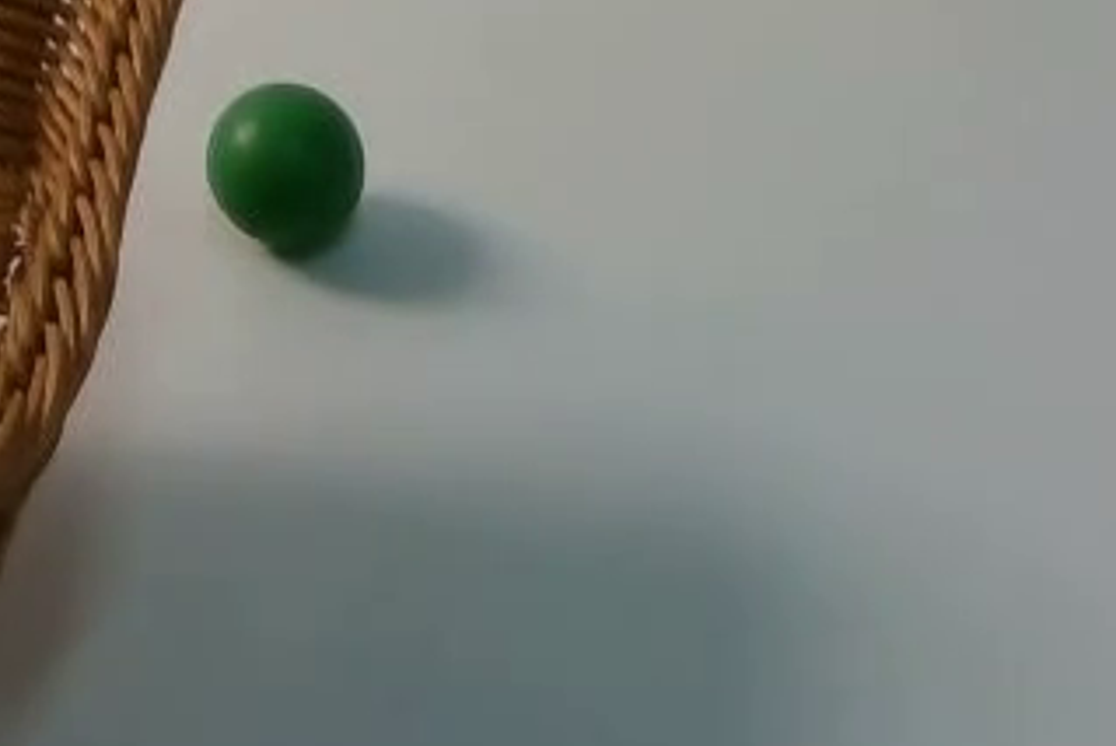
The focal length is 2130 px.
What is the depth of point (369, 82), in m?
0.65
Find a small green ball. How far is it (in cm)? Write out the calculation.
Pixel: (281, 162)
Edges: (222, 116), (354, 215)
Apparent size = √((354 - 222)² + (215 - 116)²) = 165 px
Actual size ≈ 4.3 cm
Distance = focal length · actual size / apparent size = 2130 · 4.3 / 165 = 55.5 cm
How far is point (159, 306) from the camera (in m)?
0.58
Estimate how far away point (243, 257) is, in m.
0.60
